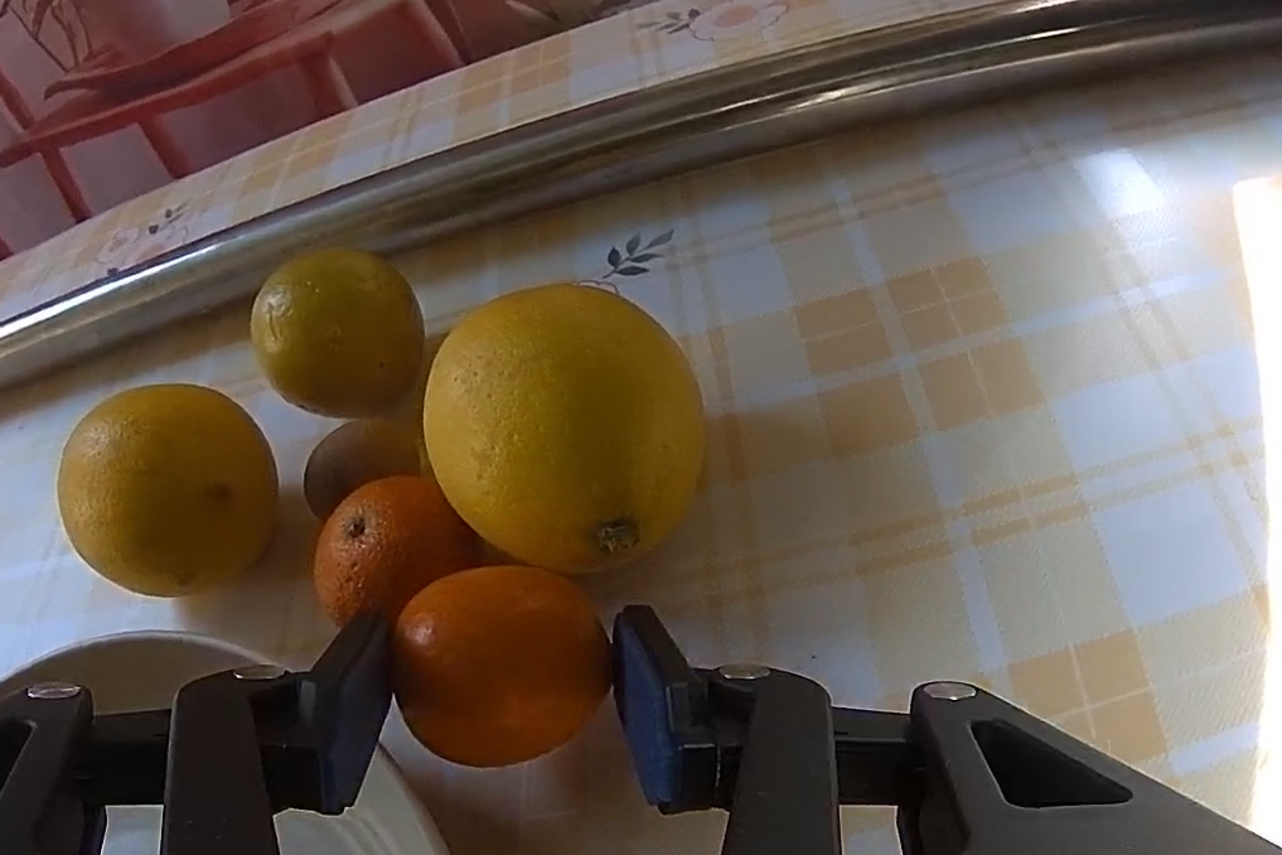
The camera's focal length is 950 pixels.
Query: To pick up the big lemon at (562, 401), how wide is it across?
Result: 2.1 in
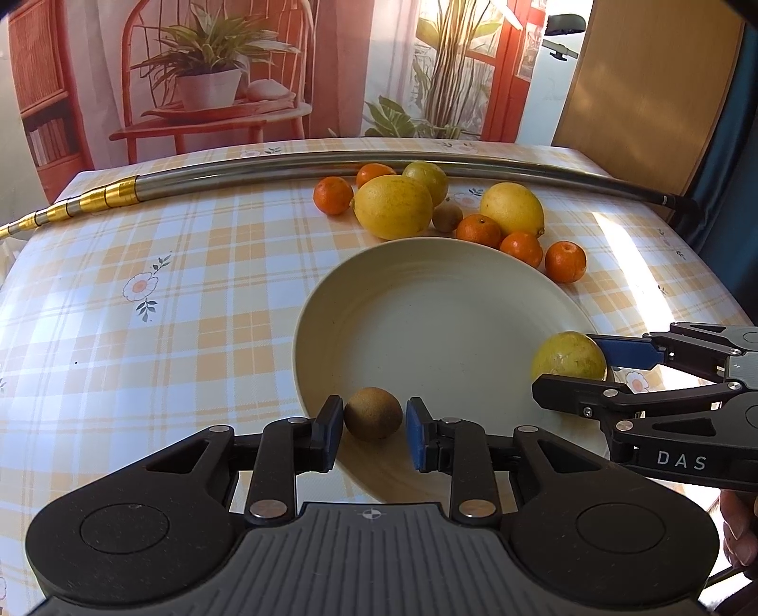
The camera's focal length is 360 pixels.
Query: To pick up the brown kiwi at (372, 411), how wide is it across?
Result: 1.0 in
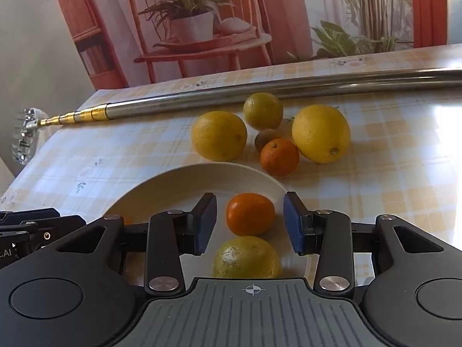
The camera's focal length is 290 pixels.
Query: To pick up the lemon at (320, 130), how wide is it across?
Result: 2.2 in
